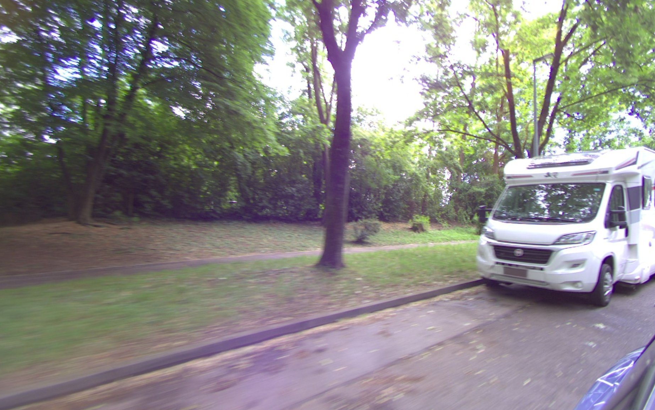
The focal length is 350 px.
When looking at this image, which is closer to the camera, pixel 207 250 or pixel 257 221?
pixel 207 250

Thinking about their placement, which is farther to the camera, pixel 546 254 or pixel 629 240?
pixel 629 240

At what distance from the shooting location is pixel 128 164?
1703 centimetres

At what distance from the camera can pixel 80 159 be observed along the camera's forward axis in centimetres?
1456

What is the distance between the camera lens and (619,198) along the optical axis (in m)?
6.64

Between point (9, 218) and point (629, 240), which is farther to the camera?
point (9, 218)

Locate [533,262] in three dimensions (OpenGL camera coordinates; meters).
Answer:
(3.42, -0.91, -5.91)

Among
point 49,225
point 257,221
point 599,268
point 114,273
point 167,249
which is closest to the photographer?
point 599,268

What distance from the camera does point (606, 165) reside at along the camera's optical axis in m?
6.25

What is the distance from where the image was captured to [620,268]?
6.15m

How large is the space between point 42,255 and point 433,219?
2125 centimetres

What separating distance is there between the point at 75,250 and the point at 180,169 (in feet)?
23.1

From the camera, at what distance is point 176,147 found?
66.3 feet

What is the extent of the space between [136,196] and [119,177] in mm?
1033

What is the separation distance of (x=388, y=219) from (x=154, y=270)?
51.6 feet

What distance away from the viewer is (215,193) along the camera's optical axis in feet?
54.9

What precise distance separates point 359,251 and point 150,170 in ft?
39.7

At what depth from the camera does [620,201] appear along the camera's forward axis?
257 inches

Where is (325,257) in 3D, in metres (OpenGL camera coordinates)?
(-0.04, -1.07, -7.47)

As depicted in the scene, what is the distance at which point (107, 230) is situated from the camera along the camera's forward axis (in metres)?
12.6

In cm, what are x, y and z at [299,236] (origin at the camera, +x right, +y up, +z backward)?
(-125, -132, -1541)

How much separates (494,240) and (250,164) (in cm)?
1357

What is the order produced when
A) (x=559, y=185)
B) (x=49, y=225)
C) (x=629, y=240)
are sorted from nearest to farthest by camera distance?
(x=629, y=240) < (x=559, y=185) < (x=49, y=225)
